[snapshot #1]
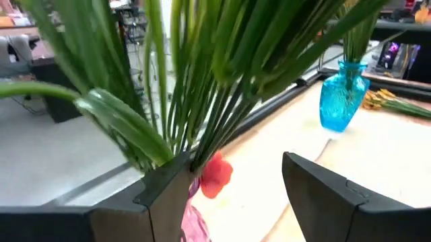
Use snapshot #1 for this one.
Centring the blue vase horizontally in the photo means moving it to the left.
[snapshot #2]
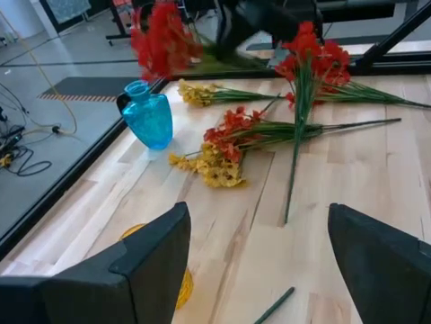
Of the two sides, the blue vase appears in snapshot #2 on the left.
